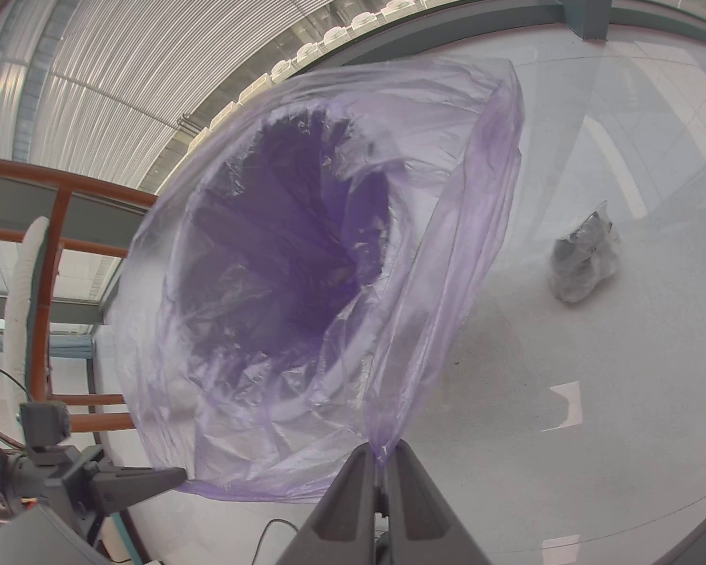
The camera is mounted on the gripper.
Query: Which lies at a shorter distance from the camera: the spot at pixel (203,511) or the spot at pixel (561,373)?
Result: spot at pixel (561,373)
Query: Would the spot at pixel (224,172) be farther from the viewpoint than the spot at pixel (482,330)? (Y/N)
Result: N
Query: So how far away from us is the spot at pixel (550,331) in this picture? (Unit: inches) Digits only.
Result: 9.4
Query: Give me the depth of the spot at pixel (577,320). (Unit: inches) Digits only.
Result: 8.8
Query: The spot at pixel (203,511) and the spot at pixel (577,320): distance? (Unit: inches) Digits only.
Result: 42.9
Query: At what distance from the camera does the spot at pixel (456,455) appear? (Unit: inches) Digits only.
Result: 10.4
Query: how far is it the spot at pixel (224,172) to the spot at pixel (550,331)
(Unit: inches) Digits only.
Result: 14.7
